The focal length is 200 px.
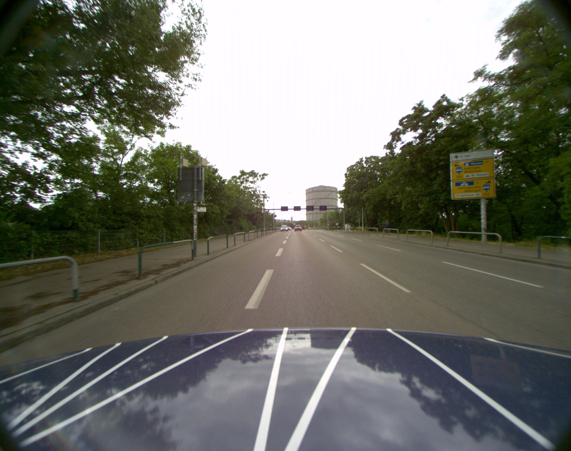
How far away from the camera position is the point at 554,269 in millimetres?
6760

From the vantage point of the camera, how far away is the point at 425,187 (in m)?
17.3

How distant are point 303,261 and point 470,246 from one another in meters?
11.3

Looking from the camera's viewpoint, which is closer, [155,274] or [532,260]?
[155,274]

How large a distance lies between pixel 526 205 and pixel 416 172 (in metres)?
16.8

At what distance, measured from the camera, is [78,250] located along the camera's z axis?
9131 millimetres

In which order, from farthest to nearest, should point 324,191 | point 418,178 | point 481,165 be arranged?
point 324,191
point 418,178
point 481,165

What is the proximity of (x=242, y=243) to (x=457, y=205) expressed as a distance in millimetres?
18541

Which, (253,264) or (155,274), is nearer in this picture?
(155,274)

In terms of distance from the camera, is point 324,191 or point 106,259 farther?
point 324,191

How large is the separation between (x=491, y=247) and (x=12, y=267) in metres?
21.8

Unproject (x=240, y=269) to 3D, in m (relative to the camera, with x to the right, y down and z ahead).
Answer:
(-1.78, 1.59, 7.67)

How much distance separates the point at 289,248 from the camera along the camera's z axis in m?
13.9

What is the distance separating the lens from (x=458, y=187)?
1356 cm

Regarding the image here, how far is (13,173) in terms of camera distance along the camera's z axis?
7.88 m

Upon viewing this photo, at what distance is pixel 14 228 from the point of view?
767 centimetres

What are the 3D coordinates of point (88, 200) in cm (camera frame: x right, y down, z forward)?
(-890, -125, 900)

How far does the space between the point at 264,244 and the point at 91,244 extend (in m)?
10.2

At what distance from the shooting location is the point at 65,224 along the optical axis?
8.45m

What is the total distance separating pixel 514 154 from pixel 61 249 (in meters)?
29.0

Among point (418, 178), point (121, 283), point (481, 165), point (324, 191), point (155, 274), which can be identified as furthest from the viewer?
point (324, 191)

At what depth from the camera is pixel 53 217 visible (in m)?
8.81

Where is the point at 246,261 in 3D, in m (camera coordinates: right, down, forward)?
(-1.85, 1.57, 9.20)
